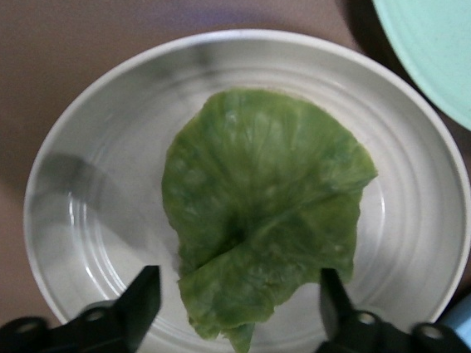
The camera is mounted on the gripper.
### Determine the physical width of the lettuce. Reply in plain English.
Probably around 8.6 cm.

### Depth reading at the lettuce? Reply in plain English.
It's about 12.9 cm away.

